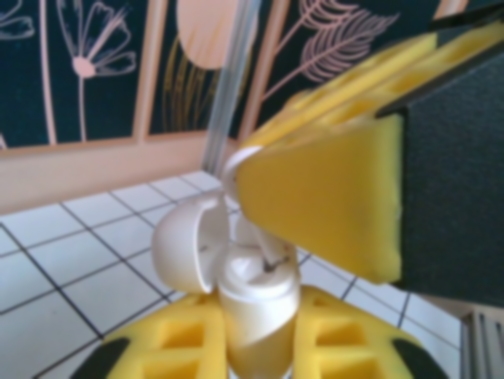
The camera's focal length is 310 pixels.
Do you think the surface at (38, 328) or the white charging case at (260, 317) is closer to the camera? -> The white charging case at (260, 317).
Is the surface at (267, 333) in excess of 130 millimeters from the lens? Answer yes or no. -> No.
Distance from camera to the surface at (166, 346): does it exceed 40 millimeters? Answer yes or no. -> Yes.
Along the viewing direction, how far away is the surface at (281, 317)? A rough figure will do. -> 71 millimeters.
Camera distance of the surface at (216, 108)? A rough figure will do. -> 857 millimeters.
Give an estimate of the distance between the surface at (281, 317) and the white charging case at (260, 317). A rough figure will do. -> 5 millimeters.
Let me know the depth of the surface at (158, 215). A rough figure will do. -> 635 millimeters.
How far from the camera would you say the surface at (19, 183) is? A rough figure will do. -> 522 millimeters.
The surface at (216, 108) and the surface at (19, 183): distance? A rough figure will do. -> 496 millimeters.
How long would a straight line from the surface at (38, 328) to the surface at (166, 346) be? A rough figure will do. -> 392 millimeters.
